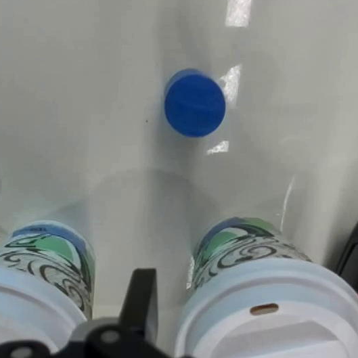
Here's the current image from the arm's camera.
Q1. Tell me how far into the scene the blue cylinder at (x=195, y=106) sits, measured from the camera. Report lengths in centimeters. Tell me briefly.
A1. The camera is separated from the blue cylinder at (x=195, y=106) by 23.7 cm.

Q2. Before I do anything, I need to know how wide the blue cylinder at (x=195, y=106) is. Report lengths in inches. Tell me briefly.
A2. The estimated width of the blue cylinder at (x=195, y=106) is 1.2 in.

